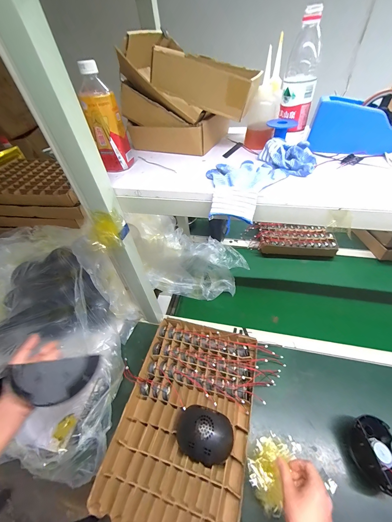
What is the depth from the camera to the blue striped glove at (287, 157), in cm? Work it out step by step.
Edges: (257, 156), (316, 162)
Actual span parallel to the image plane ≈ 11.6 cm
Span in the image = √((316 − 257)² + (162 − 156)²) = 59 px
Focal length ≈ 220 px
Depth = focal length × actual span ÷ span in the image = 220 × 11.6 ÷ 59 = 43.3 cm
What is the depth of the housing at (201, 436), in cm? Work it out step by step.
Edges: (204, 406), (204, 466)
Actual span parallel to the image plane ≈ 13.5 cm
Span in the image = 466 − 406 = 60 px
Depth = focal length × actual span ÷ span in the image = 220 × 13.5 ÷ 60 = 49.5 cm
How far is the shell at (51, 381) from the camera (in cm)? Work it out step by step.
Edges: (4, 378), (98, 365)
Actual span parallel to the image plane ≈ 15.4 cm
Span in the image = √((98 − 4)² + (378 − 365)²) = 95 px
Depth = focal length × actual span ÷ span in the image = 220 × 15.4 ÷ 95 = 35.7 cm
